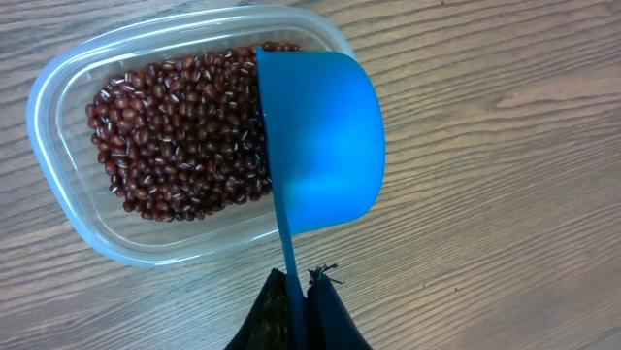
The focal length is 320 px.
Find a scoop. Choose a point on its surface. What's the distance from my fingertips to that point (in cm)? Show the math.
Where the fingertips would meet: pixel (306, 289), depth ≈ 9.5 cm
Scoop: pixel (320, 103), depth ≈ 11.4 cm
Forward = object depth - fingertip depth = 11.4 - 9.5 = 1.9 cm
Right of the fingertips ≈ 0.5 cm
Down from the fingertips ≈ -6.0 cm
Straight-line distance = sqrt(forward^2 + right^2 + down^2) = sqrt(1.9^2 + 0.5^2 + (-6.0)^2) = 6.3 cm
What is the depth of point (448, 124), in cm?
28.3
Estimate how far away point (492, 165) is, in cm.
31.0
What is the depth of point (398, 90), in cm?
26.0
